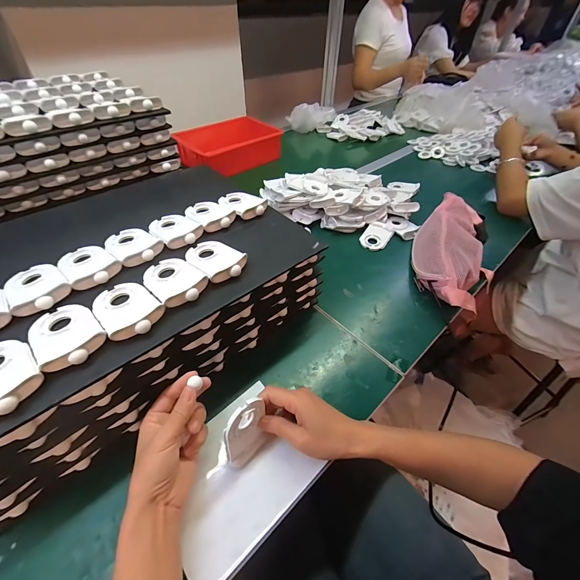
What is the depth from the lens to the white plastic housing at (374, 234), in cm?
66.2
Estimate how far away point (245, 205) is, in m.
0.471
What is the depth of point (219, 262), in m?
0.371
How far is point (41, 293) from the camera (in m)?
0.329
